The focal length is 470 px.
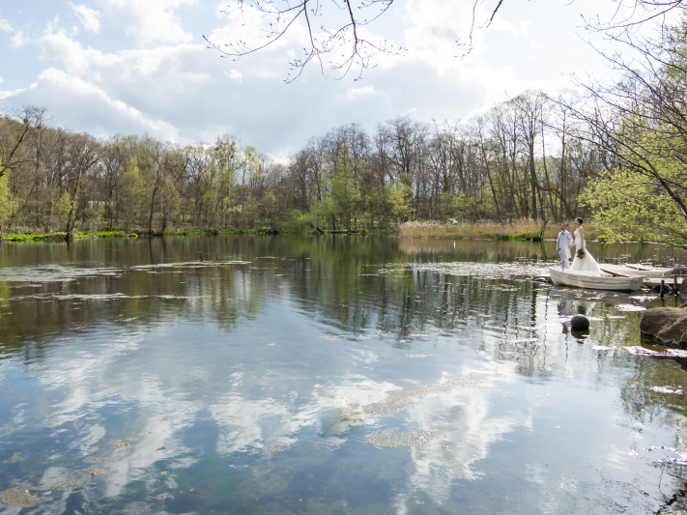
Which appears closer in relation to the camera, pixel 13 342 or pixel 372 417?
pixel 372 417

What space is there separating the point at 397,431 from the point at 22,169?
55473 mm

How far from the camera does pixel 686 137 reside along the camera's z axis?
609 centimetres

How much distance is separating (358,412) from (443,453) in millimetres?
1209

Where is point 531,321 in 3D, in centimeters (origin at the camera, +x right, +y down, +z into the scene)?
(418, 141, 1058)

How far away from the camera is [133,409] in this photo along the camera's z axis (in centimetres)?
543

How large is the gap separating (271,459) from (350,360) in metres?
3.14

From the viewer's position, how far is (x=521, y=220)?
1715 inches

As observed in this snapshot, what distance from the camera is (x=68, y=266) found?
70.9 feet

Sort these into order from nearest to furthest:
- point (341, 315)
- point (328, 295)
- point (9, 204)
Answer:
point (341, 315)
point (328, 295)
point (9, 204)

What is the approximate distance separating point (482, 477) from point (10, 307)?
467 inches

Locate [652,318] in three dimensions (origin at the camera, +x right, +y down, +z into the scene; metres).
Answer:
(6.10, 1.20, 9.50)

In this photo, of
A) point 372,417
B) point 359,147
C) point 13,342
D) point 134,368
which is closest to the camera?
point 372,417

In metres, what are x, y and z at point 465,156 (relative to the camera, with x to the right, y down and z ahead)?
(14.93, -12.47, 58.29)

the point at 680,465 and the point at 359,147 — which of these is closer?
the point at 680,465

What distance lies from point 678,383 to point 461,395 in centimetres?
318

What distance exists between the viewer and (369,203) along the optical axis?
209ft

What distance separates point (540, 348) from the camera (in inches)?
329

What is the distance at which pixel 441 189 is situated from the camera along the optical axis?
6336 centimetres

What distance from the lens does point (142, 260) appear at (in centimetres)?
2536

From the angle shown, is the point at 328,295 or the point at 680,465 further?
the point at 328,295

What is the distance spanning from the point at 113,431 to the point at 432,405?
3.59m

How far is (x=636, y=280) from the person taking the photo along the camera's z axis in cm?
1451
